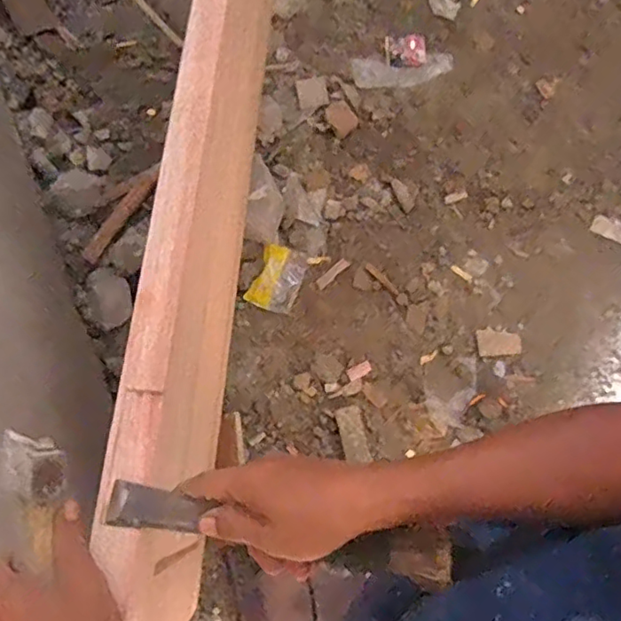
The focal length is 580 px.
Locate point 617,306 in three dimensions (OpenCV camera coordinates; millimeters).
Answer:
(675, -9, 1282)

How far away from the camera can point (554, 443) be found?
37.9cm

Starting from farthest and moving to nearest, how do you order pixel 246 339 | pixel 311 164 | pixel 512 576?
pixel 311 164, pixel 246 339, pixel 512 576

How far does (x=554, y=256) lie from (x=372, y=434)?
1.890 ft

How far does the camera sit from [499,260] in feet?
4.366

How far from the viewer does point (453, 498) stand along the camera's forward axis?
14.78 inches

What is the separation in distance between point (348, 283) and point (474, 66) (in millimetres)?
624

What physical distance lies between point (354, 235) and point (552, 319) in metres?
0.478

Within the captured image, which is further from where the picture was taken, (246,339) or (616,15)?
(616,15)

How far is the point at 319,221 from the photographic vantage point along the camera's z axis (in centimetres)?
136.0

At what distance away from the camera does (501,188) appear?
4.453ft

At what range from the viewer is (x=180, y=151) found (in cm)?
51.9

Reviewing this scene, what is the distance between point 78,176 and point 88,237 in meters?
0.141

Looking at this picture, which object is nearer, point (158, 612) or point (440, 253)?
point (158, 612)

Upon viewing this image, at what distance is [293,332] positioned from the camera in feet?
4.240

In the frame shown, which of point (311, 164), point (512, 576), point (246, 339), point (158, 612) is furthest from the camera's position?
point (311, 164)

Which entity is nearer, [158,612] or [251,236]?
[158,612]

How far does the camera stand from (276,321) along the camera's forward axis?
1.291m

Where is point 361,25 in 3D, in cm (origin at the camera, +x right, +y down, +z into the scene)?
(12.7, -71.2, 145.7)

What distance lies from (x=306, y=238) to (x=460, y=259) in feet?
1.168

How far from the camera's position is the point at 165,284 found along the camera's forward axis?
0.484m

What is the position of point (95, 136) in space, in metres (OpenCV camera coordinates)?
(-0.507, -0.411, 1.375)

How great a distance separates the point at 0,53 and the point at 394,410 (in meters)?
1.184
